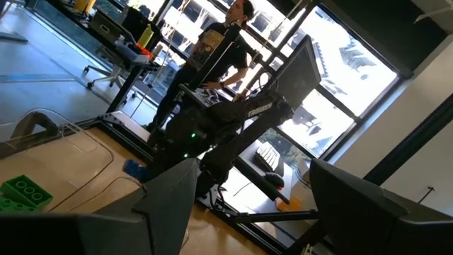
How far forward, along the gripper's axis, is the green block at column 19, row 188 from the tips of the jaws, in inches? It's 8.5 in.
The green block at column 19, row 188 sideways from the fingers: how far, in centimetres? Looks like 35.2 cm to the left.
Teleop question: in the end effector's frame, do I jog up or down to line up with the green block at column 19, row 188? Shift down.
